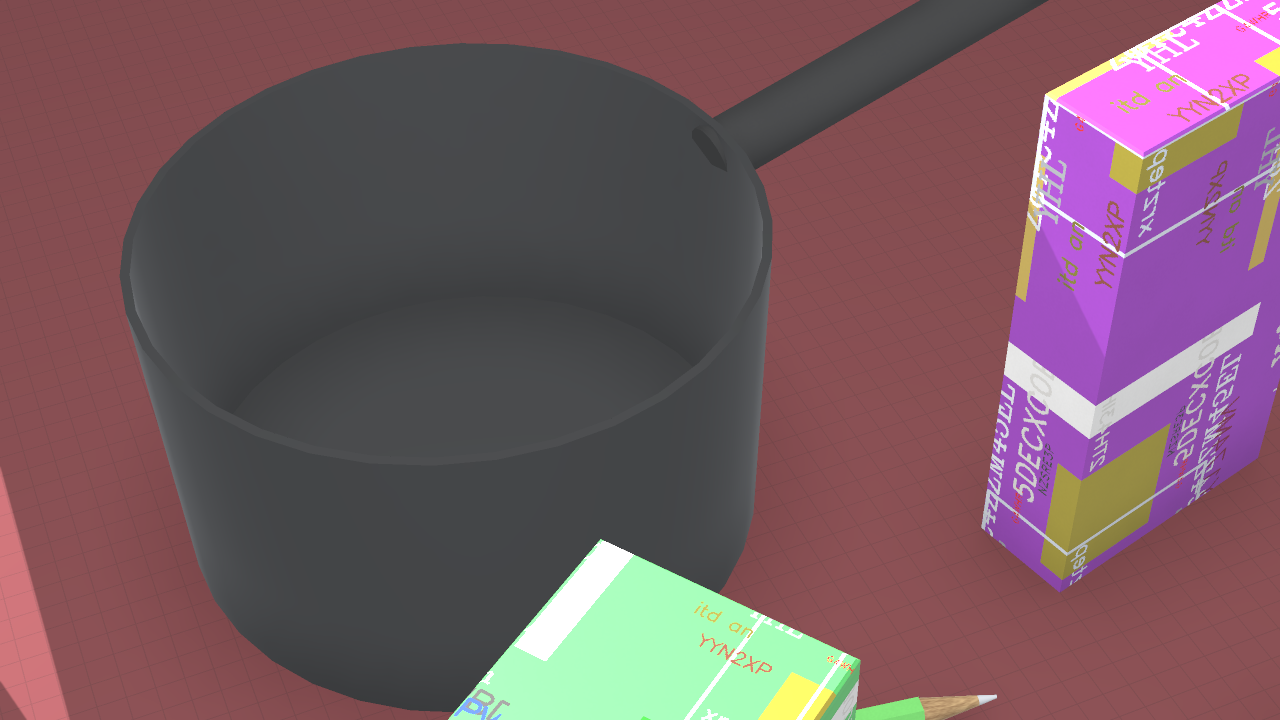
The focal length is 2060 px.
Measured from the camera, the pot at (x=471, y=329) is 0.767 m away.
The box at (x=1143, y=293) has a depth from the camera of 0.595 m.
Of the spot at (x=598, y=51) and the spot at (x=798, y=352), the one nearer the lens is the spot at (x=798, y=352).
